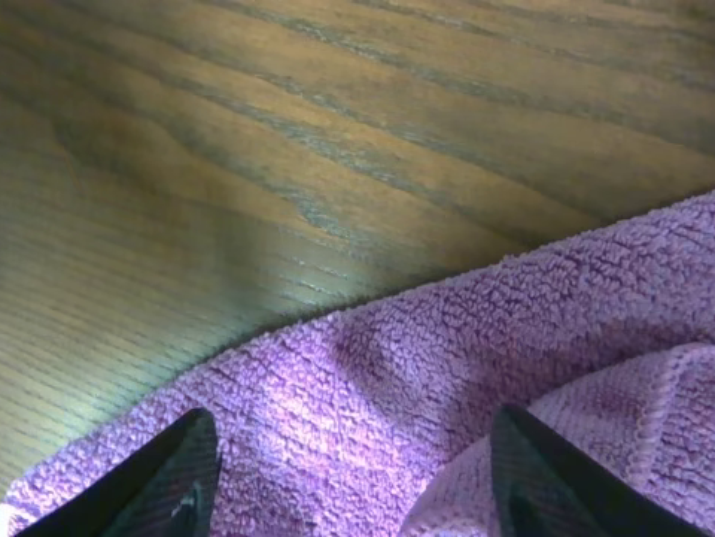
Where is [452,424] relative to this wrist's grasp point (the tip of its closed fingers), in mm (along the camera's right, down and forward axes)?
(28, 7, 35)

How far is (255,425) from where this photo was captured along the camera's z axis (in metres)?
0.136

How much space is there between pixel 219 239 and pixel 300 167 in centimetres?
3.4

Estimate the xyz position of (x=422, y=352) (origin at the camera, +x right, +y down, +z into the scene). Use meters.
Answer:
(0.017, 0.022, 0.128)

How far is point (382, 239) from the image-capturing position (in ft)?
0.463

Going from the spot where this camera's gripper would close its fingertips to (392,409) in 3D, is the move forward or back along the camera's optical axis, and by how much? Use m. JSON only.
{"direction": "forward", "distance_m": 0.036}

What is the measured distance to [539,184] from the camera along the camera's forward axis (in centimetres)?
13.3

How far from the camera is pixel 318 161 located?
0.474ft

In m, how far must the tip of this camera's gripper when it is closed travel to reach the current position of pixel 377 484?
0.048

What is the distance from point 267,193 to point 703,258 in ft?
0.386

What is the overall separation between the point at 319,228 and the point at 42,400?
0.377ft

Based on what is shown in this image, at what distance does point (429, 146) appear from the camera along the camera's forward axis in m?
0.138

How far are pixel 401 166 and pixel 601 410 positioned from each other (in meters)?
0.080

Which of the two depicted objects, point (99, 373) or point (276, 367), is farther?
point (99, 373)

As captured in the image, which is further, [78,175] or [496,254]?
[78,175]

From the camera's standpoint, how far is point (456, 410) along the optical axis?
129 millimetres

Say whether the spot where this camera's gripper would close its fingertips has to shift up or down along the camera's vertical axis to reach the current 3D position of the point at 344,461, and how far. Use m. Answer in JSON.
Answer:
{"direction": "down", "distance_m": 0.019}

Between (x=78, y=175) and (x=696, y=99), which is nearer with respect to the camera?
(x=696, y=99)

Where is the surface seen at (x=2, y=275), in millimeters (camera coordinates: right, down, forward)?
(-126, 2, 167)

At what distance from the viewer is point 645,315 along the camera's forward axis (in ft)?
0.396

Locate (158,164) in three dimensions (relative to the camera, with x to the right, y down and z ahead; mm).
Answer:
(-65, -34, 155)

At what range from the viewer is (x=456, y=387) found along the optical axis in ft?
0.420

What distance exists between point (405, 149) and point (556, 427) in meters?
0.082

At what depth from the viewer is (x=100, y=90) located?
159 millimetres

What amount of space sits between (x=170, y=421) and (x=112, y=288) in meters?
0.050
